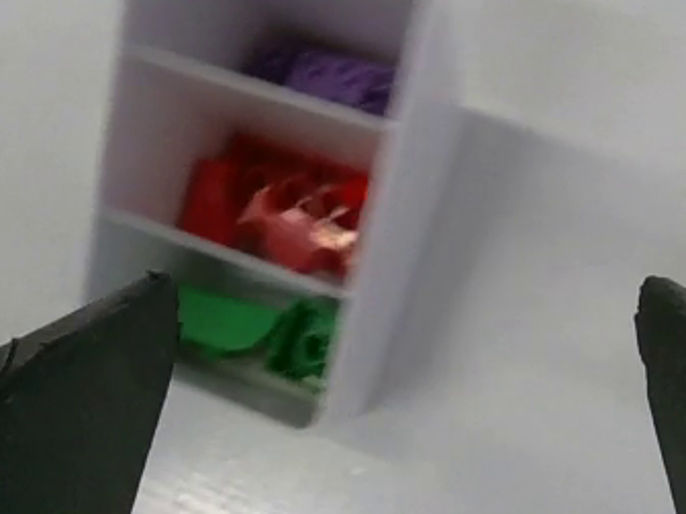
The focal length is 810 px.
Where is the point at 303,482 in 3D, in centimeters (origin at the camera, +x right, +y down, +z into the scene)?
(-1.5, 9.2, 33.9)

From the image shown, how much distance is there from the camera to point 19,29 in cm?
40.5

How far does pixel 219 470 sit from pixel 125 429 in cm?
22.5

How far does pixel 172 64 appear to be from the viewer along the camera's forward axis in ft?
0.833

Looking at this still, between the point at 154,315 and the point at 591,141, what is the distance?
238 millimetres

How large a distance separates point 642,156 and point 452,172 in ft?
0.264

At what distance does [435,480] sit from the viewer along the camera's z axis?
0.326m

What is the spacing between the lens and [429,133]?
0.277 meters

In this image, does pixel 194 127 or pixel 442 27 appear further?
pixel 194 127

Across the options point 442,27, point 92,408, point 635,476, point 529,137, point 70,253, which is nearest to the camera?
point 92,408

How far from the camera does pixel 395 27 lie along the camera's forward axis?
277 millimetres

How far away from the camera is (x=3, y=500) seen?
3.85 inches

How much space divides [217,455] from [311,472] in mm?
41

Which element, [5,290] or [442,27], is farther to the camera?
[5,290]

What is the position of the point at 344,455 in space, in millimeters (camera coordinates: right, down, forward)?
(1, 81, 337)

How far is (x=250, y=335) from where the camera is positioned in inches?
12.46

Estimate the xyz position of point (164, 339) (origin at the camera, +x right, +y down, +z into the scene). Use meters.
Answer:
(-0.031, 0.014, 0.149)

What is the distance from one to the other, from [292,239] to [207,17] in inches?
3.45

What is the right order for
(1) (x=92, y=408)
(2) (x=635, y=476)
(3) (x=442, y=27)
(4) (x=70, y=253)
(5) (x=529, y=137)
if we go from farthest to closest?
(4) (x=70, y=253) > (5) (x=529, y=137) > (2) (x=635, y=476) > (3) (x=442, y=27) > (1) (x=92, y=408)

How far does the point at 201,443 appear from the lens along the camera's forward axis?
352 mm

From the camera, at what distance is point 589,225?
325 millimetres

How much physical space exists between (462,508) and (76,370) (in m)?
0.239

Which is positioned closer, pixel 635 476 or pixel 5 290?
pixel 635 476
